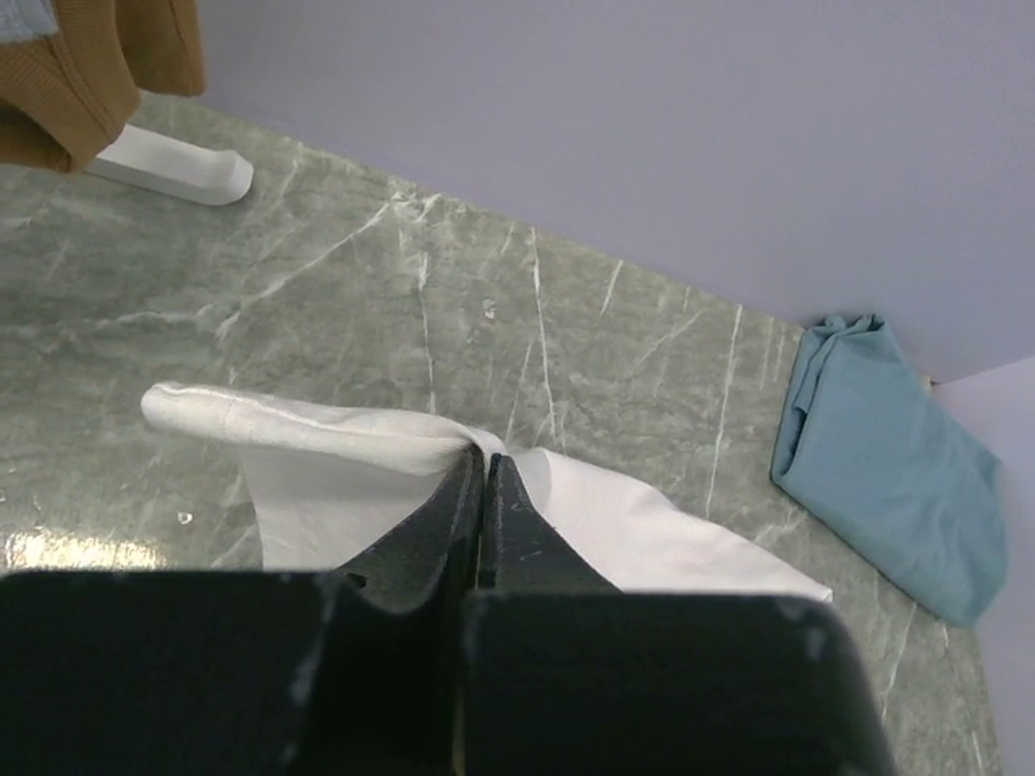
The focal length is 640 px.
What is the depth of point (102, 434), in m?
0.344
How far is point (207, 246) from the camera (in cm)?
40.1
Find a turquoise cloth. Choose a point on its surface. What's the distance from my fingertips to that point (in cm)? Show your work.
Where the fingertips would meet: at (490, 467), depth ≈ 14.9 cm
Turquoise cloth: at (870, 456), depth ≈ 62.4 cm
Forward = object depth − fingertip depth = 62.4 − 14.9 = 47.5 cm
Right of the fingertips ≈ 35.9 cm
Down from the fingertips ≈ 4.6 cm
Straight-line distance = √(forward² + right² + down²) = √(47.5² + 35.9² + 4.6²) = 59.7 cm
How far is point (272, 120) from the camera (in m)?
0.439
